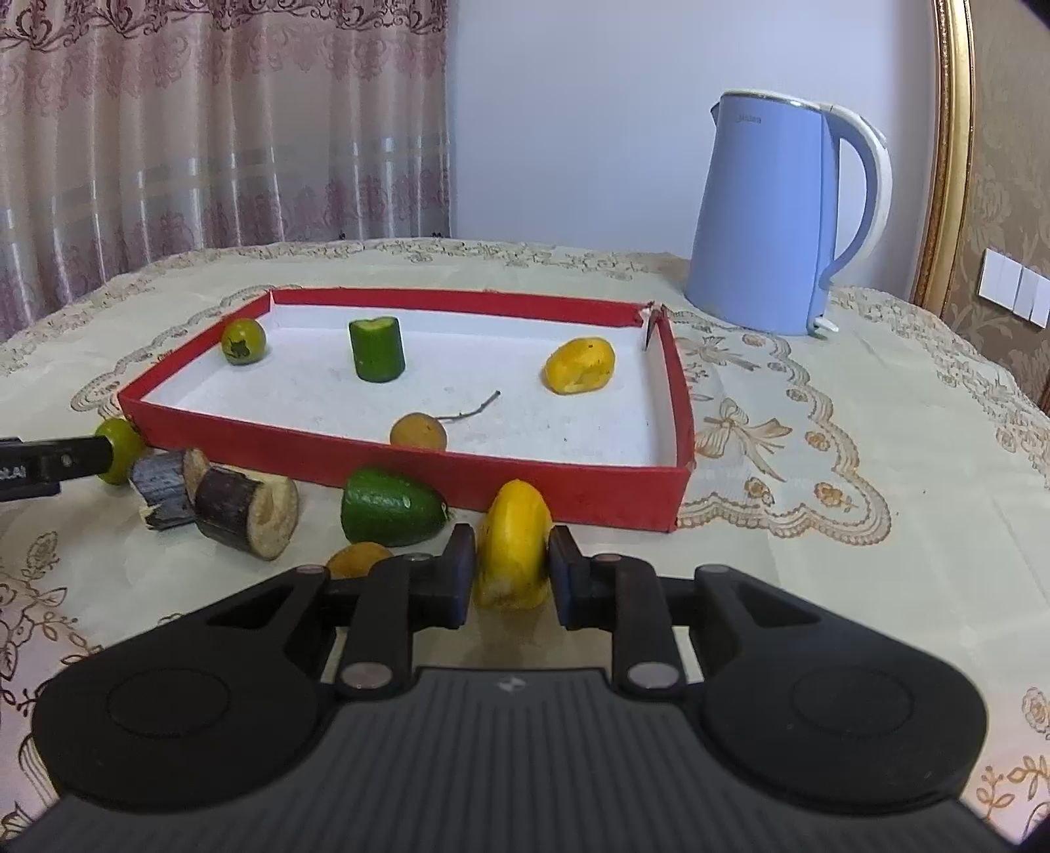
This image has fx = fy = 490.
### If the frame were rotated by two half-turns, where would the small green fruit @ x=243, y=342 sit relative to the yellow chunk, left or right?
left

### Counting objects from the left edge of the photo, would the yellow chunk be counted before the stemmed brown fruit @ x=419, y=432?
no

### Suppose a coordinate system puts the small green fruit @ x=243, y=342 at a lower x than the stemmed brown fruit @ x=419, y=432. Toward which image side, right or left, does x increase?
right

